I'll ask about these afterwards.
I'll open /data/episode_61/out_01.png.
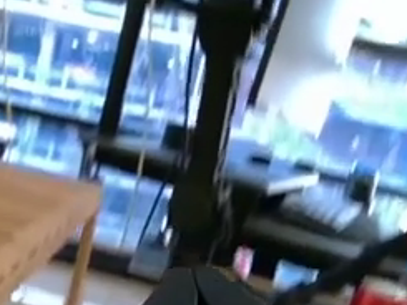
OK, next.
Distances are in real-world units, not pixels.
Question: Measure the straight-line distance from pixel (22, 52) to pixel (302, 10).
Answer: Approx. 2.38 m

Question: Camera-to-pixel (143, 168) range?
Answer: Approx. 1.23 m

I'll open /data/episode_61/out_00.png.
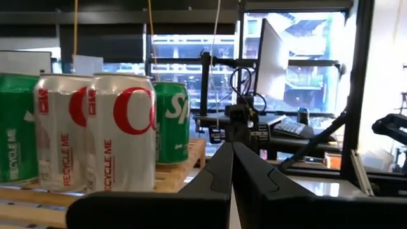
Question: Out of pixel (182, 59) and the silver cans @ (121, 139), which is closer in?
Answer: The silver cans @ (121, 139)

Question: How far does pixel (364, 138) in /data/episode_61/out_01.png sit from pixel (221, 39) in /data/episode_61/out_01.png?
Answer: Approx. 3.06 m

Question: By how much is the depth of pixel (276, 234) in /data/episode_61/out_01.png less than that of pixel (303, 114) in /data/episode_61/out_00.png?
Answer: 1.49 m

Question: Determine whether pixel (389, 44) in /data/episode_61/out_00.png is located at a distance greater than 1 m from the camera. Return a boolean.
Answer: True

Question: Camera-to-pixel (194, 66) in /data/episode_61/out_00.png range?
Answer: Approx. 3.43 m

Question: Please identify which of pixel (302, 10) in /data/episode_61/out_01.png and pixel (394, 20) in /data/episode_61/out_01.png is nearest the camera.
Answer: Pixel (302, 10) in /data/episode_61/out_01.png

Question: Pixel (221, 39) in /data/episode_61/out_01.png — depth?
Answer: Approx. 0.68 m

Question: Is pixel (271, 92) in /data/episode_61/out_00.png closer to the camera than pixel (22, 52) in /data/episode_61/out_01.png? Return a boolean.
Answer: True

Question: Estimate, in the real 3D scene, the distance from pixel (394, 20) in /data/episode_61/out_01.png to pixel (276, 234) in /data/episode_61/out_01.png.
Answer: Approx. 2.76 m

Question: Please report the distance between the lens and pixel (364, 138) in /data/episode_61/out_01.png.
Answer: Approx. 3.59 m

